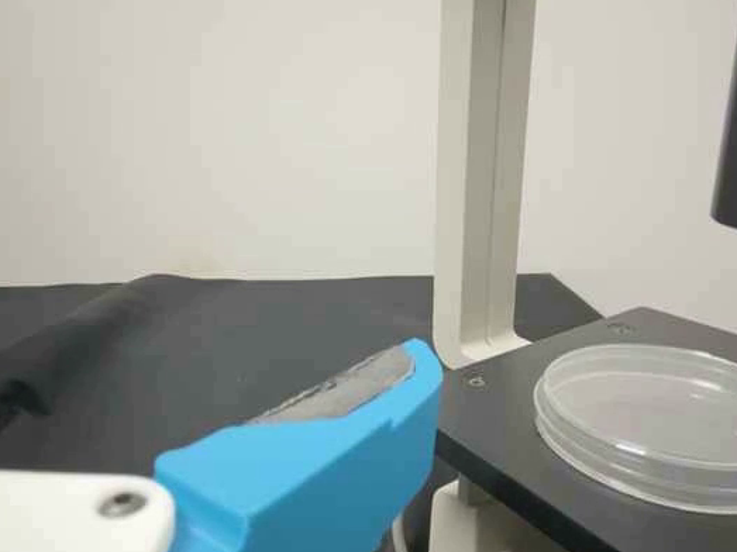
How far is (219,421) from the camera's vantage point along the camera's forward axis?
0.472 m

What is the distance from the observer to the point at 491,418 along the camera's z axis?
0.225m

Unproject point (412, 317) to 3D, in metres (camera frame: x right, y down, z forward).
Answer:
(0.043, 0.041, 0.603)

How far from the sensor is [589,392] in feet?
0.742

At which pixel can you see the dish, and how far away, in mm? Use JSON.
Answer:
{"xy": [670, 420], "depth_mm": 209}

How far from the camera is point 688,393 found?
0.221 metres

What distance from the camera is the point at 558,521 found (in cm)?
18.6

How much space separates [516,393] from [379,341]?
329mm

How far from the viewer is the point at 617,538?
0.571 ft

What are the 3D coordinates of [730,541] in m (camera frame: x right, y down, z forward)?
(0.097, 0.071, 0.170)

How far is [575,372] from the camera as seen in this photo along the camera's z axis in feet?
0.773

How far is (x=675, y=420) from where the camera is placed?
0.209 meters
